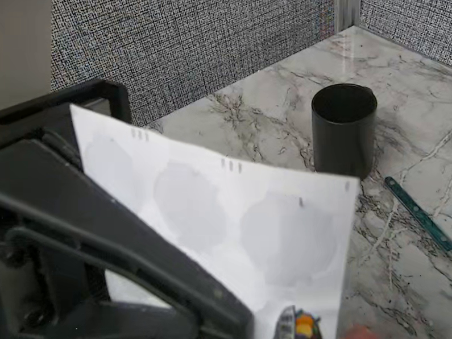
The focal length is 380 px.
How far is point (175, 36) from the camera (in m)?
0.718
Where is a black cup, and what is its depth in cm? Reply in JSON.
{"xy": [344, 104], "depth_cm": 52.0}
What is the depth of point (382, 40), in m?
0.805
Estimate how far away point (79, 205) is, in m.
0.098
